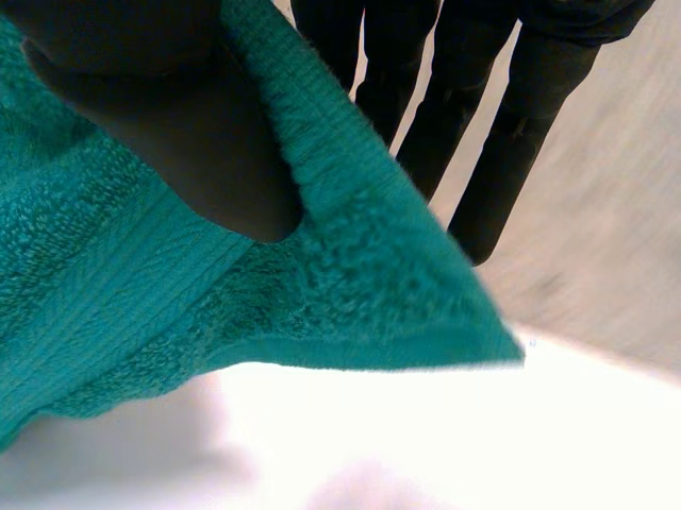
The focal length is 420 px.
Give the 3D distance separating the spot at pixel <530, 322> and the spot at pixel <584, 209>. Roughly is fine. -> It's about 16 cm.
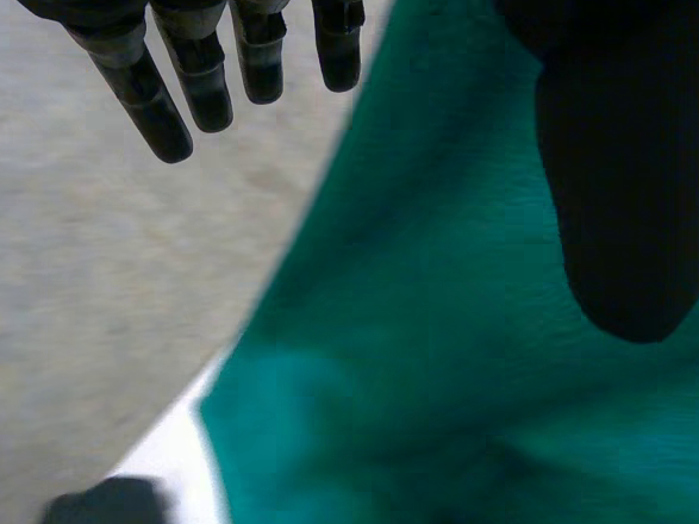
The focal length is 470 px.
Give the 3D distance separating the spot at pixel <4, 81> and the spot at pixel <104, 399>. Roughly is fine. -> It's about 32 cm.
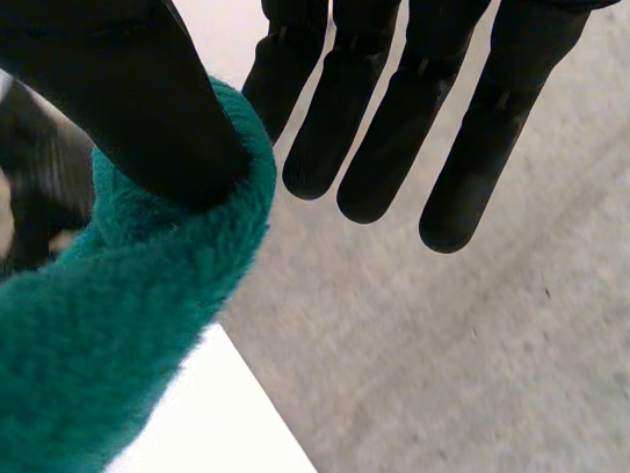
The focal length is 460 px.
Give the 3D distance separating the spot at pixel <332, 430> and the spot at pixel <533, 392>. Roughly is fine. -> It's about 29 cm.
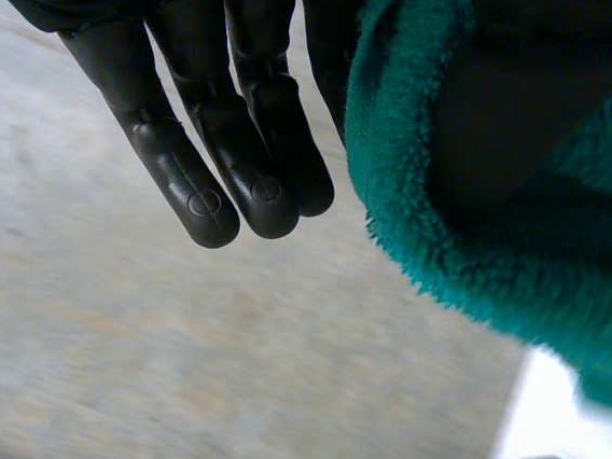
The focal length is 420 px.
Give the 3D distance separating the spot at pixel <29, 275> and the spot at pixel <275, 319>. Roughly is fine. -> It's about 34 cm.
